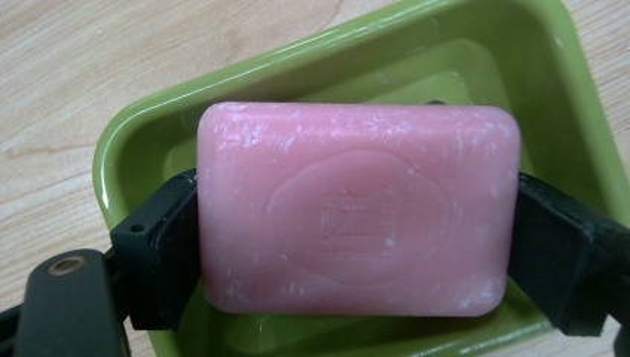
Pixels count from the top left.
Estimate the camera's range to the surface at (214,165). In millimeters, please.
69 millimeters.
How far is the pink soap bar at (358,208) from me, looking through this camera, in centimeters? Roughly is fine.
Roughly 7 centimeters from the viewpoint.
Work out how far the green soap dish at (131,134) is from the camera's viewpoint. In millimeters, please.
It's roughly 82 millimeters from the lens.
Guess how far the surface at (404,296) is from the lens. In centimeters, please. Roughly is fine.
Approximately 7 centimeters.
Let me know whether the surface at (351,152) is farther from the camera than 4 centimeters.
Yes
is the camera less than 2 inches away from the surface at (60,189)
No
